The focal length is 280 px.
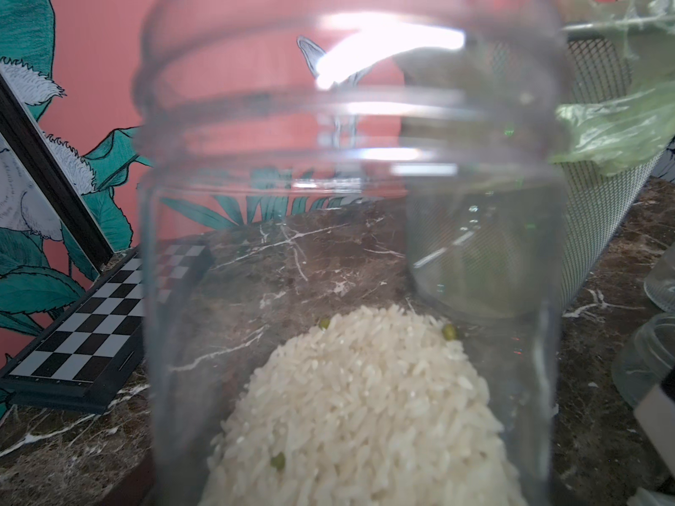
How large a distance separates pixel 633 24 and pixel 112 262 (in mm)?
704

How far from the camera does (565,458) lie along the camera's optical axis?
244 millimetres

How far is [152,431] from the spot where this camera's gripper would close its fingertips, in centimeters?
29.7

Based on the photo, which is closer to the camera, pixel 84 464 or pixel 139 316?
pixel 84 464

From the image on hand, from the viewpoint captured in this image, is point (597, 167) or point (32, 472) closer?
point (597, 167)

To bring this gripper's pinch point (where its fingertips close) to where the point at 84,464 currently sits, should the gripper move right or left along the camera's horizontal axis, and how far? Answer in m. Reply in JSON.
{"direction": "left", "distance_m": 0.240}

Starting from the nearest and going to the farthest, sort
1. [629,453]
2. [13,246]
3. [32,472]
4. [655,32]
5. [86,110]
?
[655,32] → [629,453] → [32,472] → [13,246] → [86,110]

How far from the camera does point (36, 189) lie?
471 millimetres

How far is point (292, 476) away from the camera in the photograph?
6.3 centimetres

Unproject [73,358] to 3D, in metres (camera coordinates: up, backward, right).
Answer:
(-0.111, -0.325, -0.299)

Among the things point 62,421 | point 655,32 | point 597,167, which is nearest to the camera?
point 655,32

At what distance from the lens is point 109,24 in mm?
414

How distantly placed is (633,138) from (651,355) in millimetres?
186

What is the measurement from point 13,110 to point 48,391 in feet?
1.325

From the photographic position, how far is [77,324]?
1.193ft

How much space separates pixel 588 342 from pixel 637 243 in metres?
0.246

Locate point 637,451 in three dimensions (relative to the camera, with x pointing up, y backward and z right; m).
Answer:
(-0.157, -0.243, 0.253)

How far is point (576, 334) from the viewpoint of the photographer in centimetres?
33.2

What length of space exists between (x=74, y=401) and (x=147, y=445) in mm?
101

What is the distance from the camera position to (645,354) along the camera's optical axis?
25.2 cm

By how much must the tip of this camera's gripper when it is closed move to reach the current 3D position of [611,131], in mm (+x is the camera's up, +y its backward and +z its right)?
(123, -87, 179)

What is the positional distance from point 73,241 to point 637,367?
0.826 metres

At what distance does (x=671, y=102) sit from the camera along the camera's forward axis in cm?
17.4

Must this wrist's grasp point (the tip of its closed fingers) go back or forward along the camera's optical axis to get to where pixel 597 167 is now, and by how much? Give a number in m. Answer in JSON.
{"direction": "forward", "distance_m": 0.113}

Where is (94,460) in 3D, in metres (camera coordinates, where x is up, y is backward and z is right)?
(-0.185, -0.276, -0.232)

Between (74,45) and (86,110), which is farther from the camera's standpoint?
(86,110)

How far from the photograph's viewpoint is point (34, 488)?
0.263 meters
